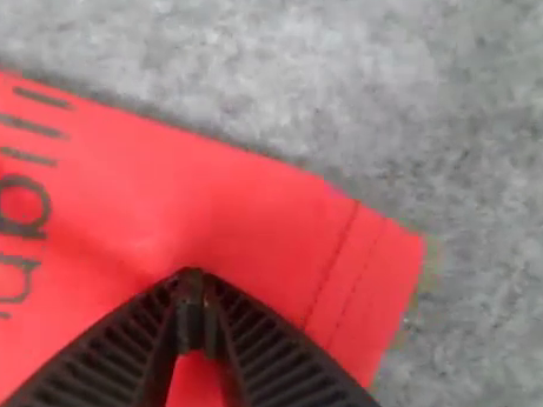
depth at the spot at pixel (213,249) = 117 mm
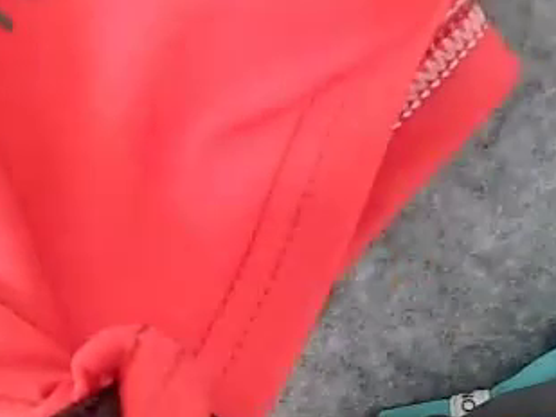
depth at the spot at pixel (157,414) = 118 mm
